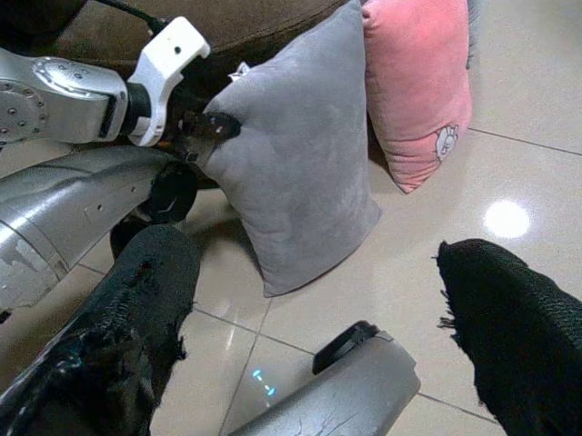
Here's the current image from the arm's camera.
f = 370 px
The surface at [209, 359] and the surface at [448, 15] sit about 26.4 in from each other.
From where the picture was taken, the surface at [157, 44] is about 12.9 in away.
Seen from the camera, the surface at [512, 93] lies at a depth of 32.7 in.
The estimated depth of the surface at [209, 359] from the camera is 25.2 in.
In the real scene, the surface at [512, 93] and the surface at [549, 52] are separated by 6.4 in, point to point.
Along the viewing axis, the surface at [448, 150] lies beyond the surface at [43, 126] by 17.5 in.
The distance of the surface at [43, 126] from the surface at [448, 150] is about 26.4 in.
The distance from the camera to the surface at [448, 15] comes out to 22.1 in.
